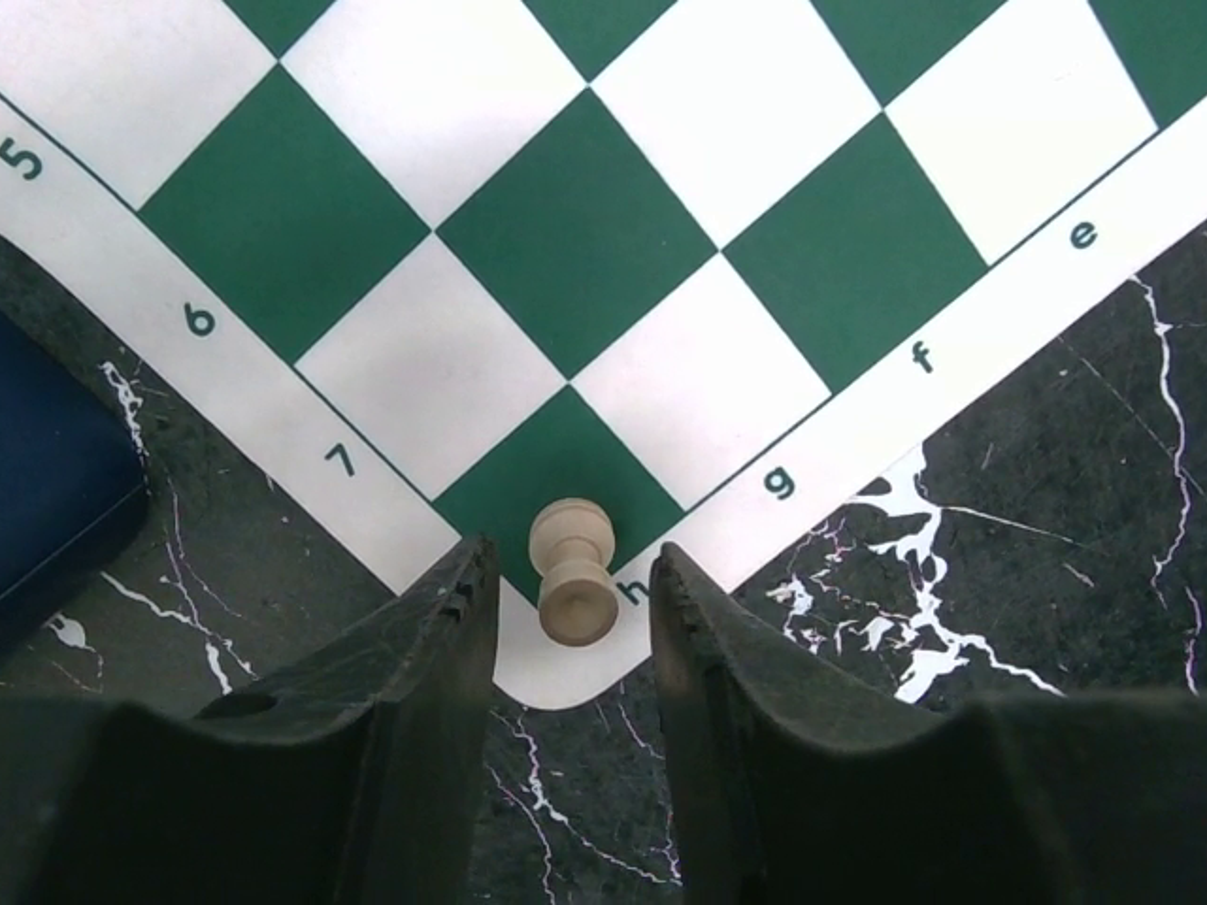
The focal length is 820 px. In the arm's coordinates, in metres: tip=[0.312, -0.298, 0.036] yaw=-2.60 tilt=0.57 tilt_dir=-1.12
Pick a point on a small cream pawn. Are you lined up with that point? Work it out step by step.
Small cream pawn: at (572, 532)
Spot straight below the gripper: (570, 557)
Offset right in the picture ≈ 0.001 m
Offset up in the picture ≈ 0.002 m
Picture right, in the arm's axes = (cos(yaw), sin(yaw)) = (cos(-2.60), sin(-2.60)) = (-0.857, -0.516)
Picture up, in the arm's axes = (-sin(yaw), cos(yaw)) = (0.516, -0.857)
Move = offset right × picture right + offset up × picture up = 0.001 × (-0.857, -0.516) + 0.002 × (0.516, -0.857) = (0.000, -0.002) m
Target = tip + move = (0.312, -0.298) + (0.000, -0.002) = (0.312, -0.300) m
Length of the move = √(0.000² + (-0.002)²) = 0.002 m
Lined up (within 0.02 m)? 0.002 < 0.02, so yes
